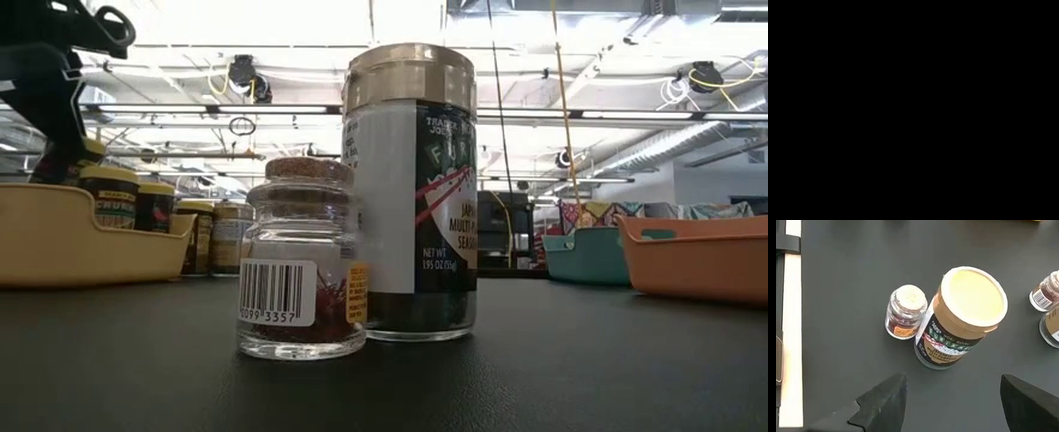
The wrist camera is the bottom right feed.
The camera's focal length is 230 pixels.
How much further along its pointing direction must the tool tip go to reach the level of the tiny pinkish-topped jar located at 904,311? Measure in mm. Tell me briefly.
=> It's 126 millimeters.
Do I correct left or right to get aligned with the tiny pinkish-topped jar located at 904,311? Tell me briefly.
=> Left, judging by the image.
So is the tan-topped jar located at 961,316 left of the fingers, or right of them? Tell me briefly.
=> right
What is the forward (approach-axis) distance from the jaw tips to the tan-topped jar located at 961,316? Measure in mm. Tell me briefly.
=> 72 millimeters more.
